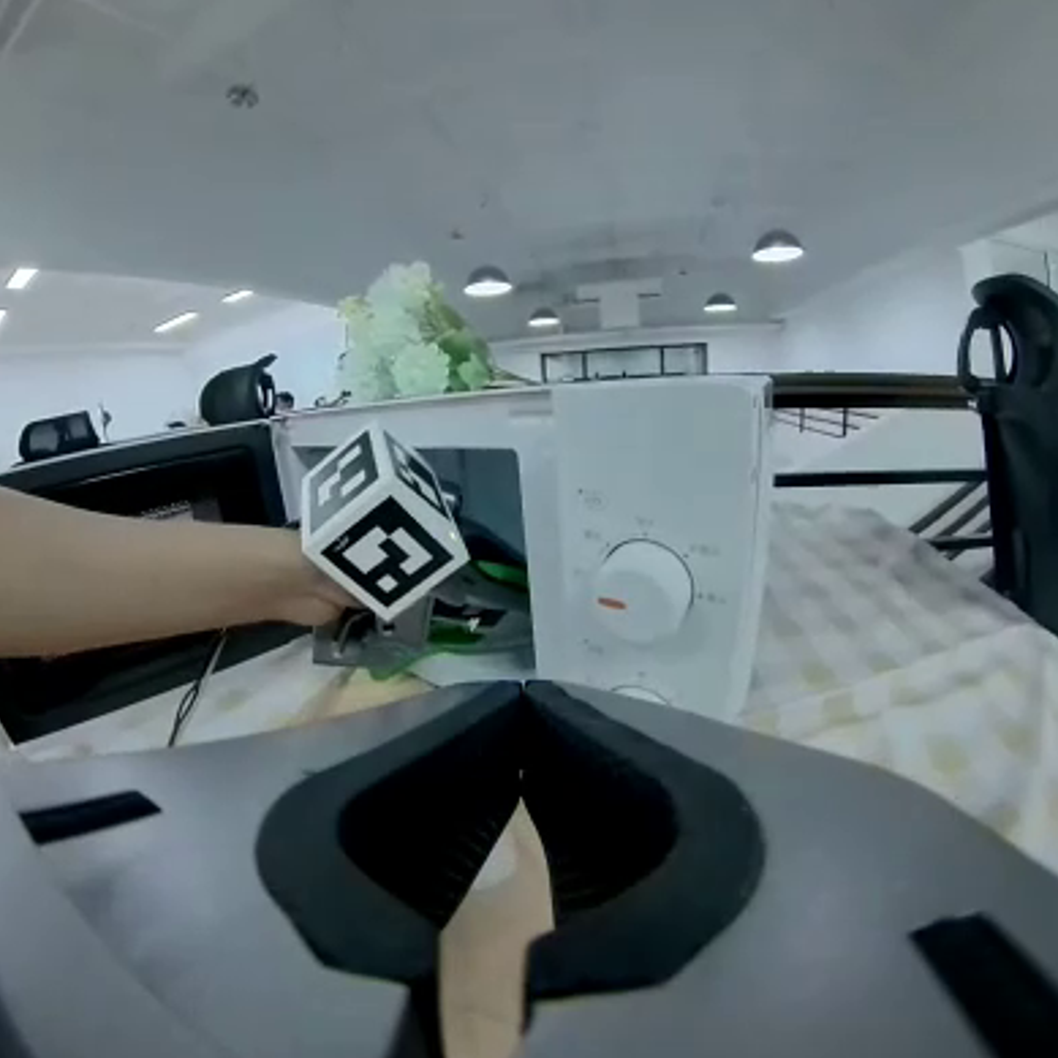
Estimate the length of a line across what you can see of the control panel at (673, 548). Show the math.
Real size ≈ 8.8 cm
Endpoints: (561, 553), (765, 544)
Size in the image = sqrt((765 - 561)^2 + (553 - 544)^2) = 204 px
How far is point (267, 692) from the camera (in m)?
0.348
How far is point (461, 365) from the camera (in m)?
0.380
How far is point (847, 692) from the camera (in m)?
0.282
